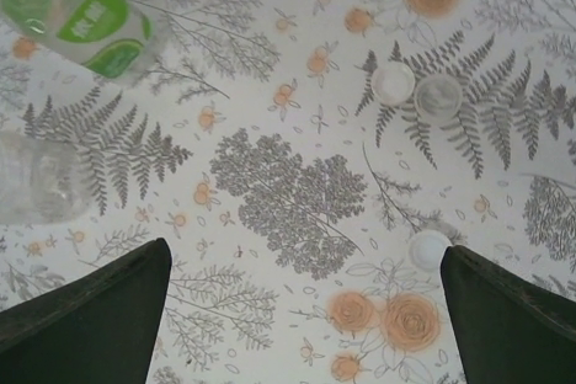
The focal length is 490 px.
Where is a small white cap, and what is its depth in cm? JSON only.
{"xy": [394, 78], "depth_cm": 34.0}
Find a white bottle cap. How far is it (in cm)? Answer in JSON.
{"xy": [437, 92], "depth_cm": 34.2}
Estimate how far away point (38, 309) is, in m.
0.09
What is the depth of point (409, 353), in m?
0.33
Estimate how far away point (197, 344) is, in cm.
36.2
